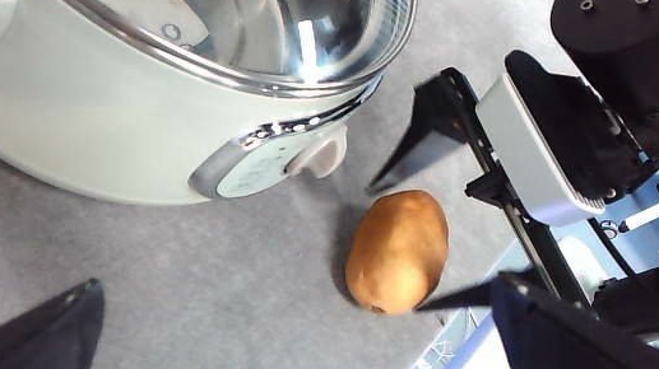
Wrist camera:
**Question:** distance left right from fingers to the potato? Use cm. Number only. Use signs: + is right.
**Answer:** 6.3

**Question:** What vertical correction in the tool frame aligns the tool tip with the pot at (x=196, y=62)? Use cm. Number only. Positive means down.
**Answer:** -3.7

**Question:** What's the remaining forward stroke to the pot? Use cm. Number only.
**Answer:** 9.5

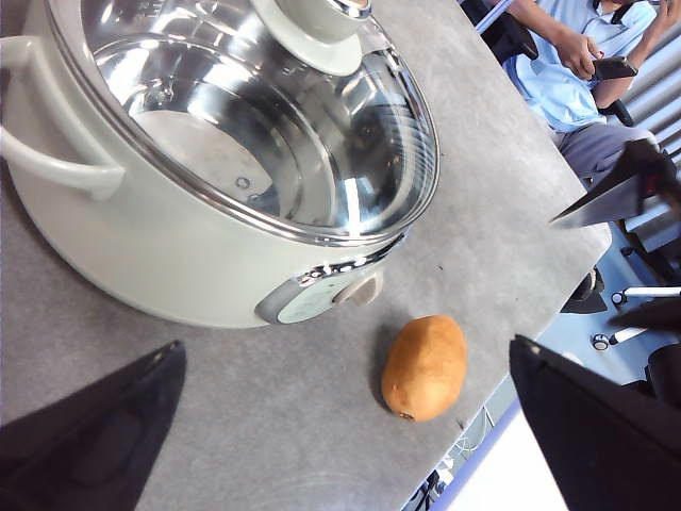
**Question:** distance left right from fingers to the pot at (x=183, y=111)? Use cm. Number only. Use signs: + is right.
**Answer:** -13.3

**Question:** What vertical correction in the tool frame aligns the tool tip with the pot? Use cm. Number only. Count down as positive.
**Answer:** -4.4

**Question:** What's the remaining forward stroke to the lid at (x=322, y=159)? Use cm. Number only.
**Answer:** 28.1

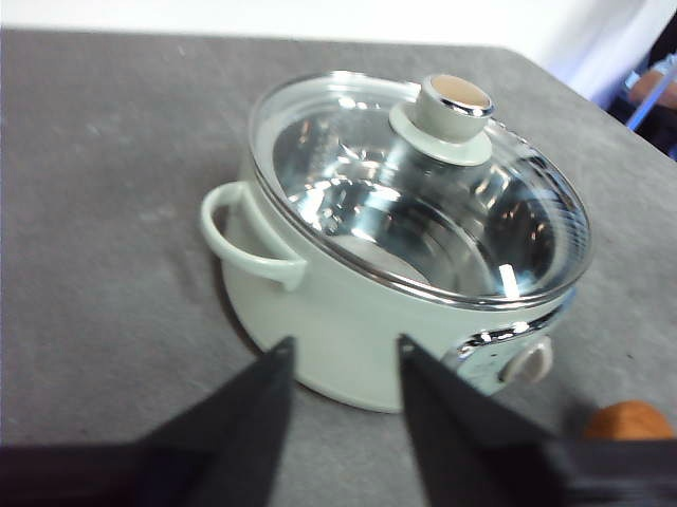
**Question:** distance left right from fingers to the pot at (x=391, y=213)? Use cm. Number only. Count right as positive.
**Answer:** 4.3

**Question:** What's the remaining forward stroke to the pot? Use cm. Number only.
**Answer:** 32.4

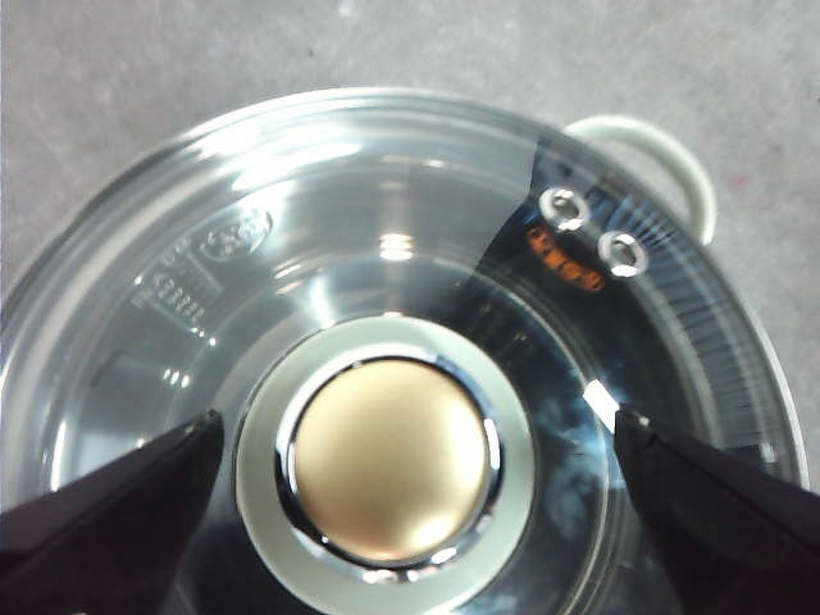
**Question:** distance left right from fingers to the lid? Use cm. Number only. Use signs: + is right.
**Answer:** -0.6

